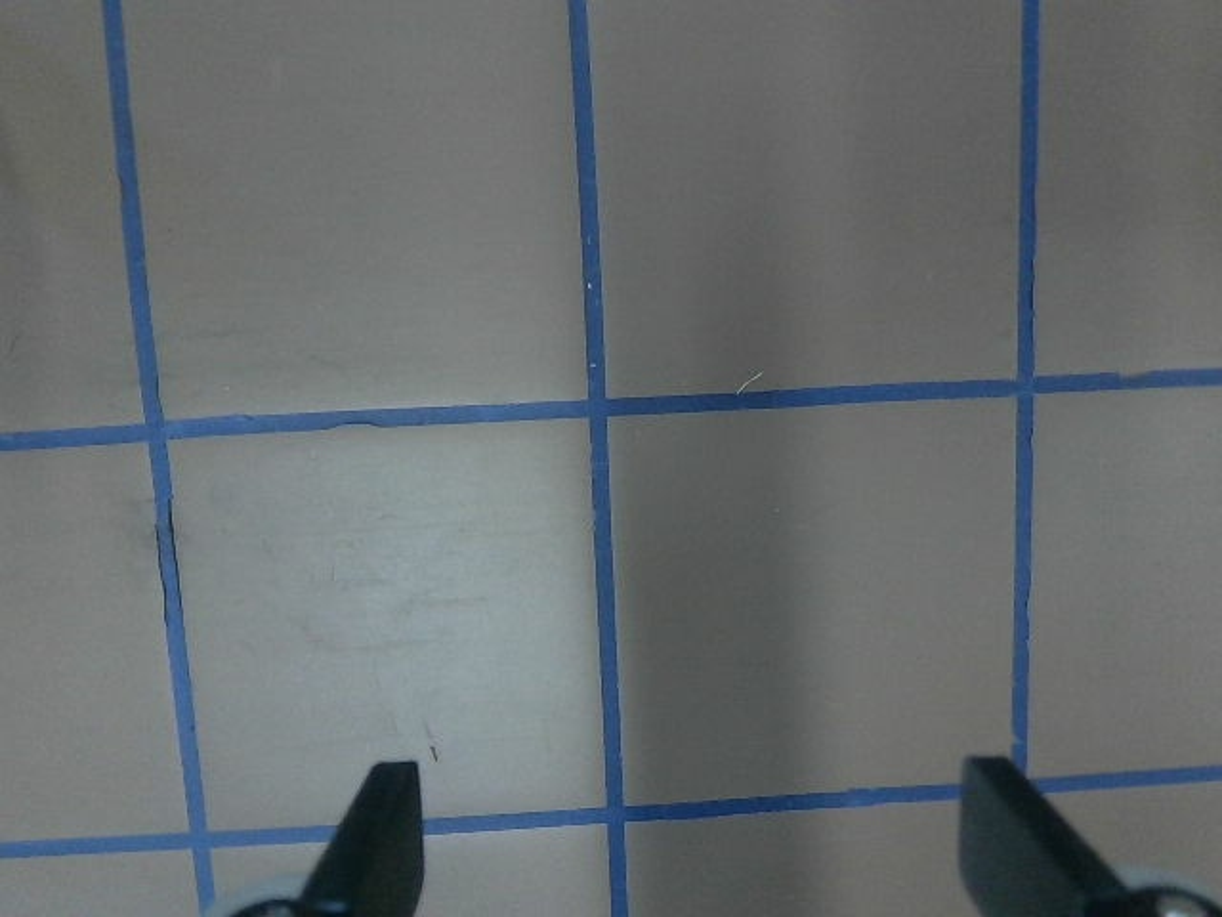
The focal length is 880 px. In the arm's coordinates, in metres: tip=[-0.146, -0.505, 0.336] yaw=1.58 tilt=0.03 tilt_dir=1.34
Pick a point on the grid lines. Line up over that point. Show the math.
Grid lines: pixel (590, 402)
Where the gripper would land: (620, 496)
Offset right in the picture ≈ -0.017 m
Offset up in the picture ≈ 0.052 m
Picture right, in the arm's axes = (cos(yaw), sin(yaw)) = (cos(1.58), sin(1.58)) = (-0.009, 1.000)
Picture up, in the arm's axes = (-sin(yaw), cos(yaw)) = (-1.000, -0.009)
Move = offset right × picture right + offset up × picture up = -0.017 × (-0.009, 1.000) + 0.052 × (-1.000, -0.009) = (-0.052, -0.017) m
New position = tip + move = (-0.146, -0.505) + (-0.052, -0.017) = (-0.198, -0.522) m
Distance to move = √((-0.052)² + (-0.017)²) = 0.055 m
Lined up to begin with (within 0.02 m)? 0.055 ≥ 0.02, so no
